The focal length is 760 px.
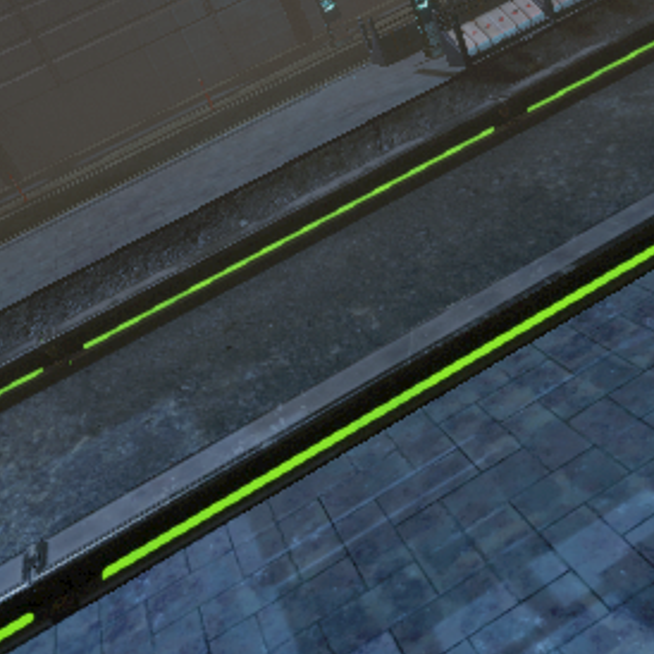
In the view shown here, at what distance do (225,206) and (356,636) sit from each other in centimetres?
1194

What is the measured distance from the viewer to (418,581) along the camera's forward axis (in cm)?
555

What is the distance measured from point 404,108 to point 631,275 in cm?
874

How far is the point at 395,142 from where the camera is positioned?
16425 millimetres

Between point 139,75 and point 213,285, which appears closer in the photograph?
point 213,285

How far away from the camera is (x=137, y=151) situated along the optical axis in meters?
24.1

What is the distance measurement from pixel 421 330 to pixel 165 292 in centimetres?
697

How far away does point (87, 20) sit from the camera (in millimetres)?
27227

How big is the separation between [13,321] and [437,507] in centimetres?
1198

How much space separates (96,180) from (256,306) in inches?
455

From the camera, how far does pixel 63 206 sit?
2155 centimetres

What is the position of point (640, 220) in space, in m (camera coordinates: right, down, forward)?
(3.87, -1.31, 9.12)

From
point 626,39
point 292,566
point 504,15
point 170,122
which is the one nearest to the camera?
point 292,566

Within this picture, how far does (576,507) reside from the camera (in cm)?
549

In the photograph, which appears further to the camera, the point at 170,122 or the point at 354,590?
the point at 170,122

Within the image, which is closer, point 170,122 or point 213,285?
point 213,285

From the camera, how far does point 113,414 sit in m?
12.3

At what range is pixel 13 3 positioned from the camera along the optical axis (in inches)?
1053

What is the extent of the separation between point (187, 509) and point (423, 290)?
192 inches

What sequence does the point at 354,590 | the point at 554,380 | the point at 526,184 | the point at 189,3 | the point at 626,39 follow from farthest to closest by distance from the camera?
the point at 189,3
the point at 626,39
the point at 526,184
the point at 554,380
the point at 354,590

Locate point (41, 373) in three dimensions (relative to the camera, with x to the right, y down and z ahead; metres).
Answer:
(-5.17, 0.84, 14.34)

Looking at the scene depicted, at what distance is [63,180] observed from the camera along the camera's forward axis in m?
25.1

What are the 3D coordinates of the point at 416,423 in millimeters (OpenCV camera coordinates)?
(854, 892, 7078)
